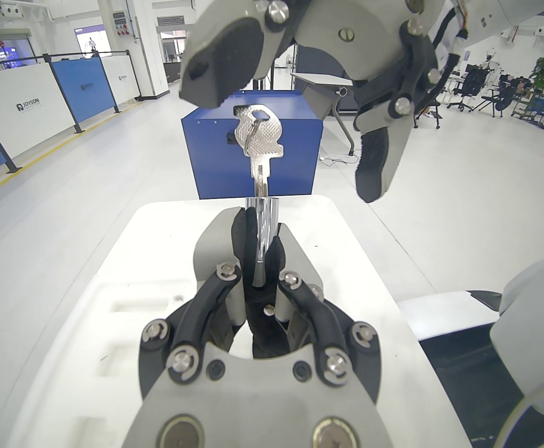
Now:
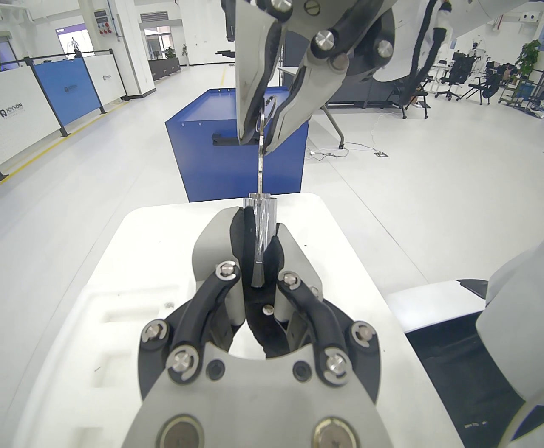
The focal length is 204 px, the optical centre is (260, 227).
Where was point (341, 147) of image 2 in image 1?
[350, 153]
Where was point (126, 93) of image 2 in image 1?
[140, 94]
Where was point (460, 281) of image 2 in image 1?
[471, 292]
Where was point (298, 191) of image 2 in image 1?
[309, 192]
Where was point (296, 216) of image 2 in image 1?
[306, 218]
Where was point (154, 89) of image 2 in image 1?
[168, 91]
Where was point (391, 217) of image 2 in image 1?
[400, 226]
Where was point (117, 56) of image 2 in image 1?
[133, 57]
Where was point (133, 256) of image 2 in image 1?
[143, 249]
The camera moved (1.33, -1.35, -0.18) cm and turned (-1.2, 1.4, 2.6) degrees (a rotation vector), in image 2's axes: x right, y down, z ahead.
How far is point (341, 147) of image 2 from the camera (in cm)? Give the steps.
Same point in image 1: (350, 153)
Lens distortion: small
Corrected for the turn = (350, 153) rotated by (1.2, -1.4, -2.6) degrees = (341, 145)
Shift in y = 145 − 147 = -2 px, too small to triangulate
Depth ≈ 242.9 cm
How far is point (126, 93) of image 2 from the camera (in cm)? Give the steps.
Same point in image 1: (140, 94)
Lens distortion: too large to triangulate
Depth ≈ 490.1 cm
